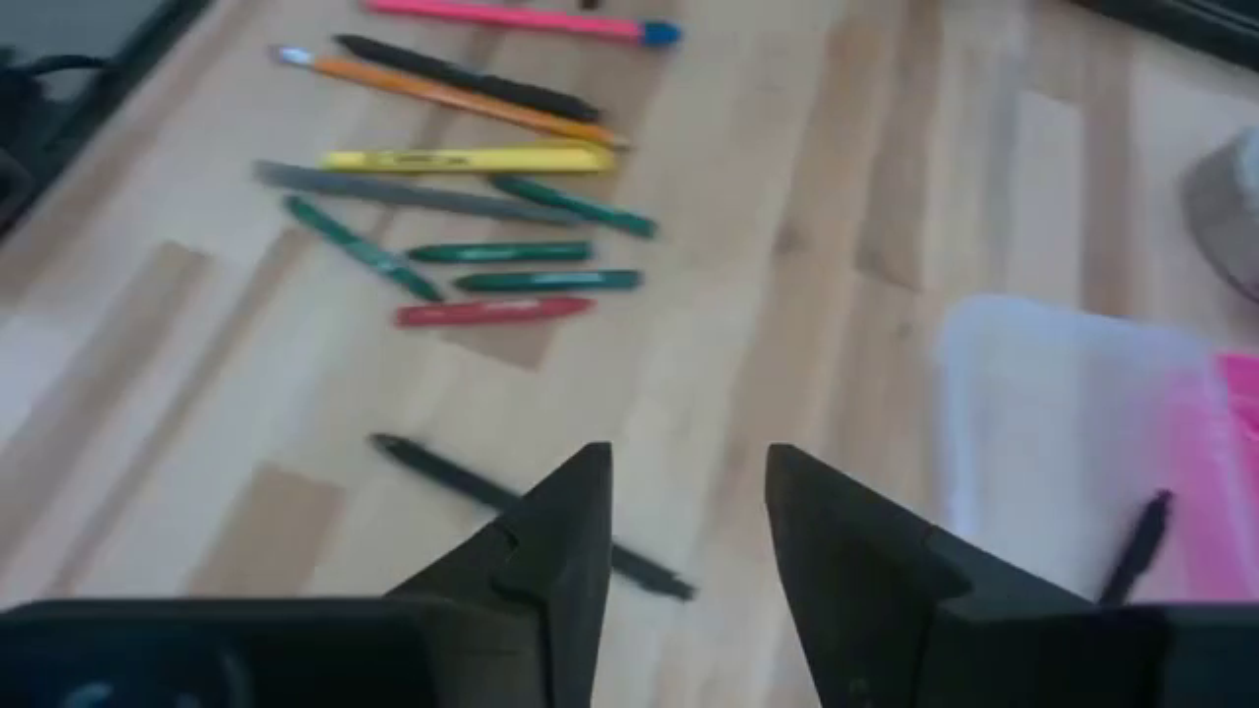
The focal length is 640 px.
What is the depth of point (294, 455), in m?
0.256
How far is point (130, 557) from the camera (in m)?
0.233
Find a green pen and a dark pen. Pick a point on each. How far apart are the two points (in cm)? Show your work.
Green pen: pixel (364, 252), depth ≈ 29.0 cm
Dark pen: pixel (636, 567), depth ≈ 25.6 cm
Gap in the image plane ≈ 18.1 cm
Depth gap = 29.0 - 25.6 = 3.4 cm
Distance = sqrt(gap in the image plane^2 + depth gap^2) = sqrt(18.1^2 + 3.4^2) = 18.4 cm
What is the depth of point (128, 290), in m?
0.270
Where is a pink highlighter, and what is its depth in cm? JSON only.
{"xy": [650, 32], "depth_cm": 36.8}
